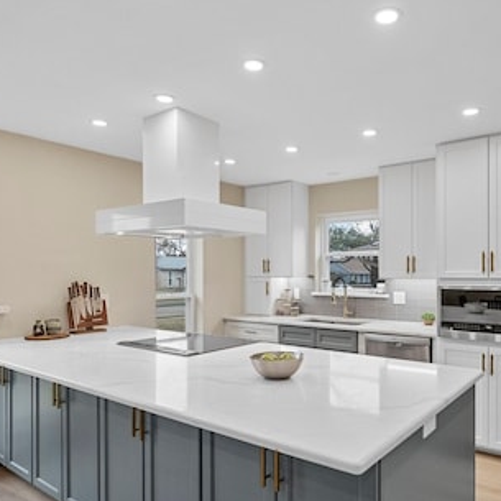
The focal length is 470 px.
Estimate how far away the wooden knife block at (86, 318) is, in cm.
379.5
